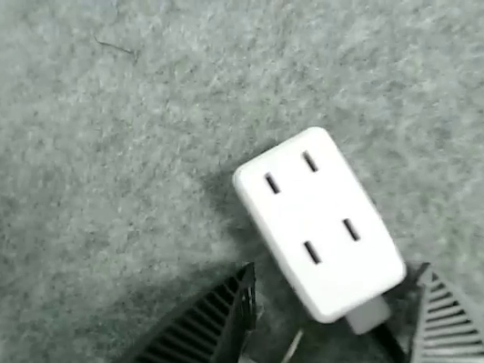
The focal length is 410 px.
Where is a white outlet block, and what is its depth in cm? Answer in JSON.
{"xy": [319, 232], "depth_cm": 10.7}
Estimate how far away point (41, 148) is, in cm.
14.1
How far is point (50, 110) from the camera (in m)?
0.144
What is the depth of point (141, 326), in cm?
12.6
